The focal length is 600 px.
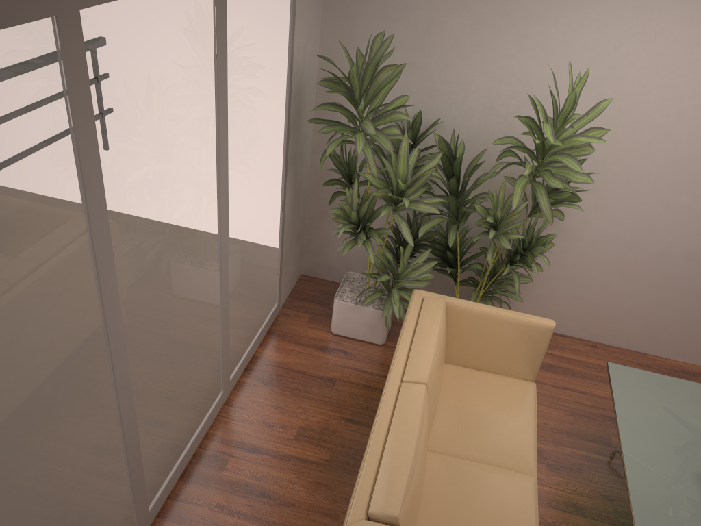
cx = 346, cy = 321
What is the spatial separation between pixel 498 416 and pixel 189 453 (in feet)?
5.74

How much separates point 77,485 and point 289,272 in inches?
106

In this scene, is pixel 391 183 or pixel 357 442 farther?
pixel 391 183

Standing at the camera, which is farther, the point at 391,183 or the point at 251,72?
the point at 391,183

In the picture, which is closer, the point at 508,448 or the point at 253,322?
the point at 508,448

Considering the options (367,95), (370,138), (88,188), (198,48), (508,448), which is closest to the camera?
(88,188)

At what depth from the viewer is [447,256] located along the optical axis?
4287 mm

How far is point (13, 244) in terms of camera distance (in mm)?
1637

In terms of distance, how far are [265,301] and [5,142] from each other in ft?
8.96

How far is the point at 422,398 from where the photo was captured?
2.85m

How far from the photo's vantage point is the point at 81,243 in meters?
1.94

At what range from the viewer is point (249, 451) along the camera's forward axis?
140 inches

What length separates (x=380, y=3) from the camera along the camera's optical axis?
383 centimetres

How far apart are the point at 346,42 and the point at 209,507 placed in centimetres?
304

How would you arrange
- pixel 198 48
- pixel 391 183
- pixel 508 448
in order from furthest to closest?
pixel 391 183, pixel 508 448, pixel 198 48

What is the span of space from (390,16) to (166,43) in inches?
84.9

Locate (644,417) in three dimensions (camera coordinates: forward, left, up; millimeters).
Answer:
(3324, -1641, -526)

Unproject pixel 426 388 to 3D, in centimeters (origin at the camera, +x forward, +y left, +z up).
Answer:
(292, -39, -32)

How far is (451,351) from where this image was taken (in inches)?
147

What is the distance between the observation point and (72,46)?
1674 millimetres

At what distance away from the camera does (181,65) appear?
2.30 metres

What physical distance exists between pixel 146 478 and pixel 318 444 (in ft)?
3.60

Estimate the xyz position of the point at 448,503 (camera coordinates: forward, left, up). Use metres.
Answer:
(2.90, -0.49, -0.87)
